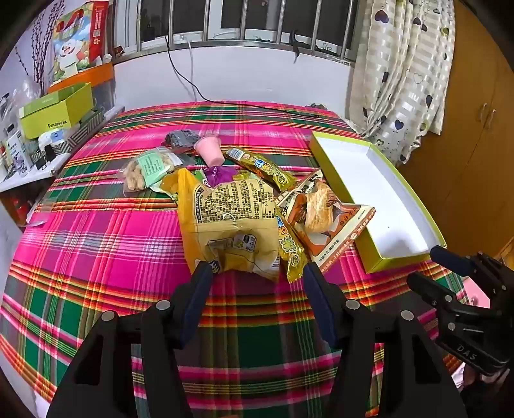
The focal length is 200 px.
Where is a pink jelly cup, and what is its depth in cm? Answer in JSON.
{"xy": [209, 149], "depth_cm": 28.0}
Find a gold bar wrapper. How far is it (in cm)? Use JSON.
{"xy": [291, 254], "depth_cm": 18.2}
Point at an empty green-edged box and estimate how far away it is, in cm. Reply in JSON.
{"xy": [369, 196], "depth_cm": 28.1}
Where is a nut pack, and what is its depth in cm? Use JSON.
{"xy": [148, 170], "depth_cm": 23.9}
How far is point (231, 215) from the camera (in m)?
0.14
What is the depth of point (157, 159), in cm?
24.6
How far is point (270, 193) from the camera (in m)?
0.16
